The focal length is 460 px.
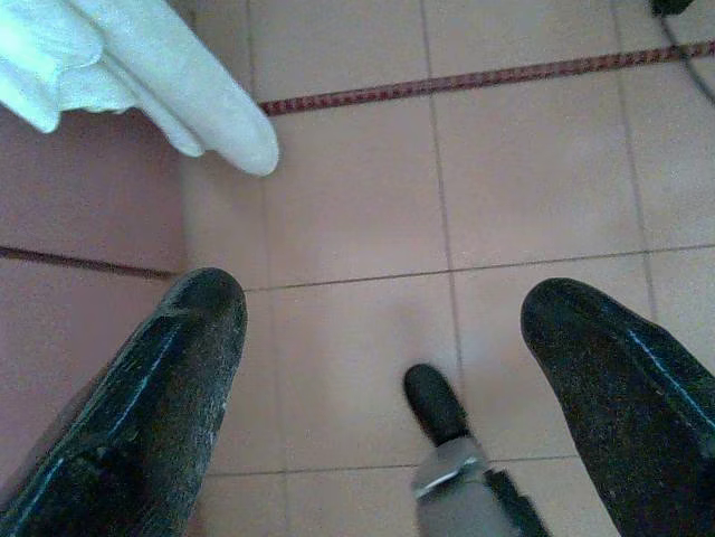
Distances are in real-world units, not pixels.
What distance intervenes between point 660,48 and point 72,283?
0.883 meters

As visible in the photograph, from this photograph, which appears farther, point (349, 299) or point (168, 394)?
point (349, 299)

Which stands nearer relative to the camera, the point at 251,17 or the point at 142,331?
the point at 142,331

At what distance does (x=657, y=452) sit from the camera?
0.211 feet

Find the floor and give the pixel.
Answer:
(335, 185)

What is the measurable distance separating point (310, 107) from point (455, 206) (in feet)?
0.963

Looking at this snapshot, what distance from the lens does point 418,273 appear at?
2.365 ft

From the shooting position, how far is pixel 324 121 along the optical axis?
75.0 centimetres

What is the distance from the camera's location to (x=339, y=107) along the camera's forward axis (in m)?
0.750

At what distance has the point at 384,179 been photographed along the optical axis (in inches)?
28.95

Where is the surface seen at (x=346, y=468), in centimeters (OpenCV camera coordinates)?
(-1.7, 31.8, 71.8)

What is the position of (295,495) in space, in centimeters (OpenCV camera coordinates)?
(-10.1, 36.4, 72.5)

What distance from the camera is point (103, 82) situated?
16.68 inches

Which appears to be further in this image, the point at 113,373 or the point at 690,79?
the point at 690,79

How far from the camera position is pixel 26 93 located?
0.361m

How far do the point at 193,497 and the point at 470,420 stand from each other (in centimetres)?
68.0

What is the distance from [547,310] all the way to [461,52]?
0.747 metres

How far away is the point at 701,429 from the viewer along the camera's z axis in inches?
2.29
